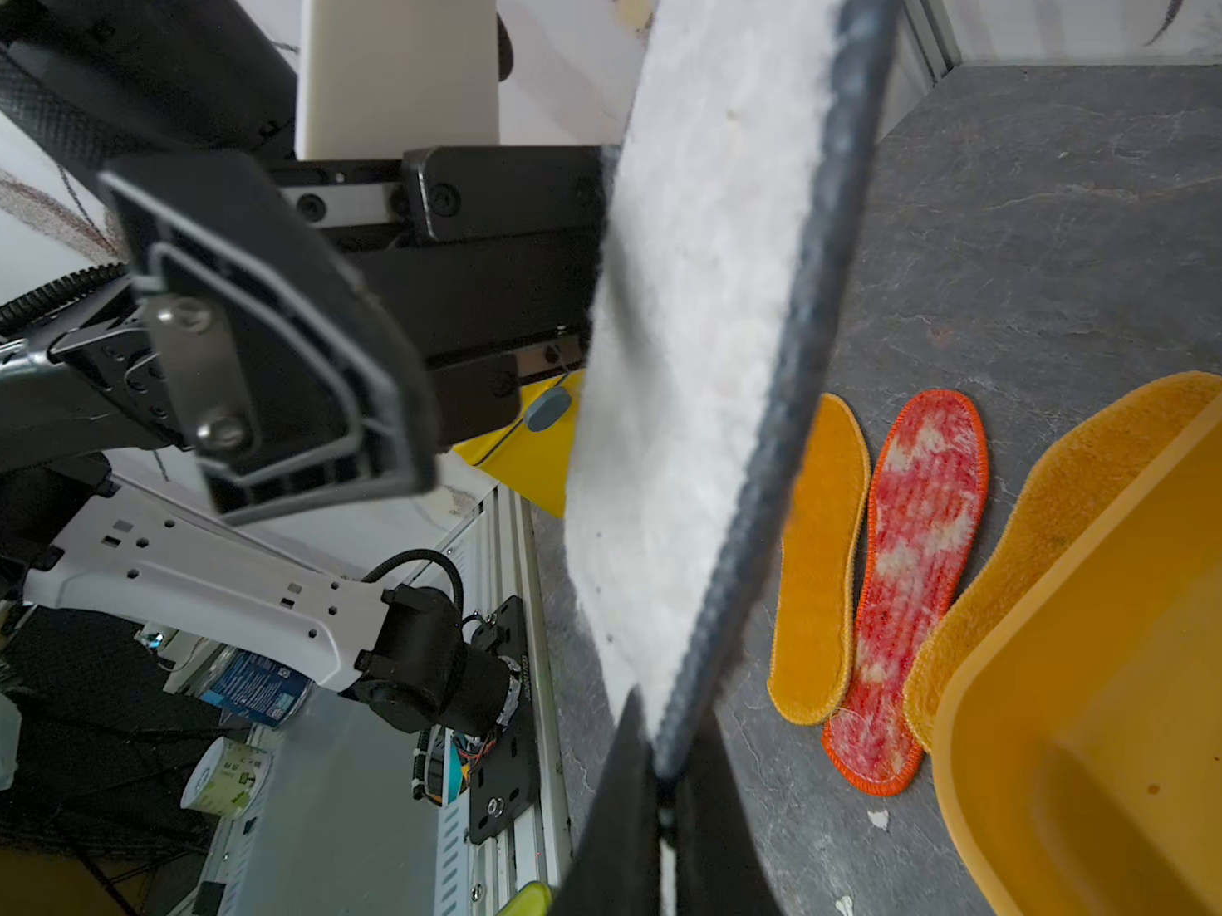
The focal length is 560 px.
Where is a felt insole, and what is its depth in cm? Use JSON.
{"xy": [927, 488], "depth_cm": 37.1}
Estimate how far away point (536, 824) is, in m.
0.430
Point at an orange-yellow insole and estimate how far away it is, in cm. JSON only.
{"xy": [811, 654], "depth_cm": 36.3}
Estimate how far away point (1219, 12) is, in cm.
42.8
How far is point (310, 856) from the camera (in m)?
0.603
